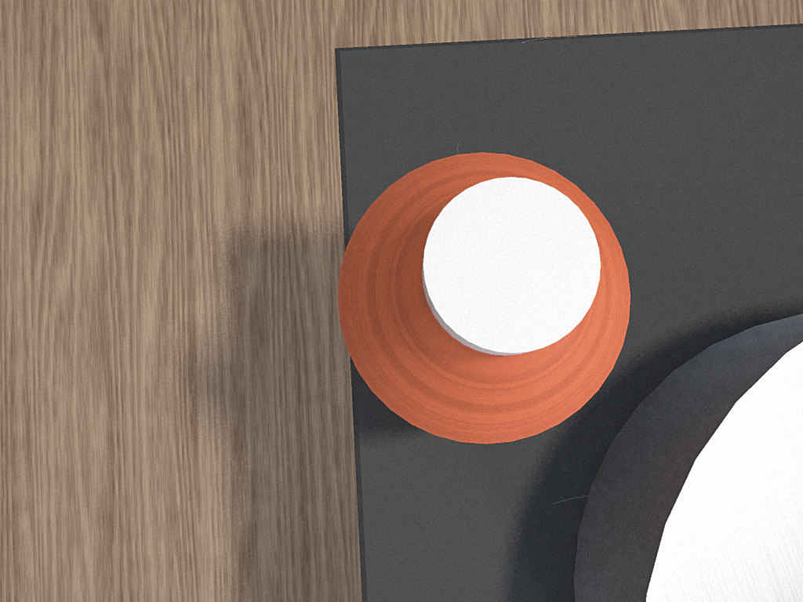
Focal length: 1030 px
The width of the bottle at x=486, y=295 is 0.065 metres.
